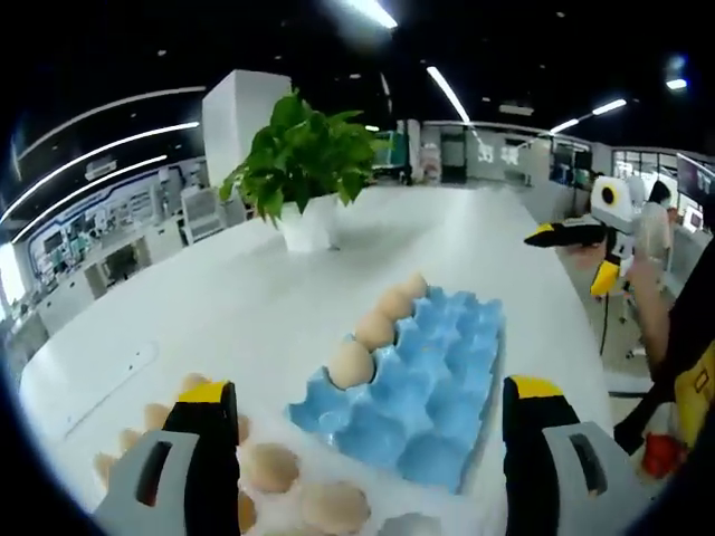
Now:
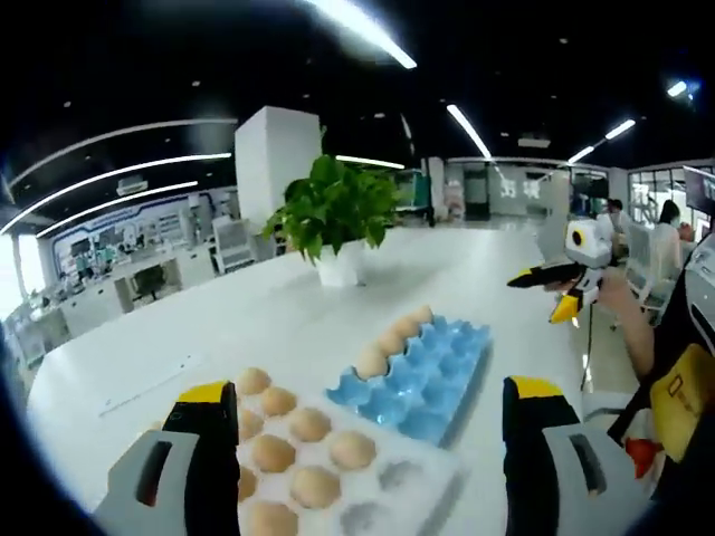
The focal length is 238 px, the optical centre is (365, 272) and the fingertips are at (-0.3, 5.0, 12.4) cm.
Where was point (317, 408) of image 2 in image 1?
[277, 441]
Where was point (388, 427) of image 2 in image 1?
[382, 468]
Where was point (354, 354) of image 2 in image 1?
[326, 345]
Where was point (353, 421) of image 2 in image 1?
[329, 462]
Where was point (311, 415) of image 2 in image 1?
[267, 460]
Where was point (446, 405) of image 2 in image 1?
[461, 425]
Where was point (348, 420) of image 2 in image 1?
[321, 460]
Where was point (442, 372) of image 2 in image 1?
[450, 370]
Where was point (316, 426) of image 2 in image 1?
[277, 472]
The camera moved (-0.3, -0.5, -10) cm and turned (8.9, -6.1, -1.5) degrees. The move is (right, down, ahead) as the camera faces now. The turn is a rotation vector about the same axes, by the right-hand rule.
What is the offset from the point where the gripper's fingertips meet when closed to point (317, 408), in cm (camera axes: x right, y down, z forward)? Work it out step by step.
Same point in image 1: (277, 441)
Lens distortion: too large to triangulate
Depth ≈ 22.2 cm
Right of the camera ≈ -5.1 cm
Down from the camera ≈ 14.6 cm
Offset = (right, down, depth) − fingertips = (-5.1, 14.6, 22.2) − (-0.3, 5.0, 12.4) = (-4.8, 9.6, 9.8) cm
Would the fingertips close on that exact spot? no
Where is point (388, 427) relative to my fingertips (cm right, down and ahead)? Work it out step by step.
Same point in image 1: (382, 468)
Lens distortion: too large to triangulate
Depth ≈ 19.2 cm
Right of the camera ≈ 2.2 cm
Down from the camera ≈ 14.8 cm
Offset = (right, down, depth) − fingertips = (2.2, 14.8, 19.2) − (-0.3, 5.0, 12.4) = (2.5, 9.8, 6.8) cm
Would the fingertips close on that exact spot? no
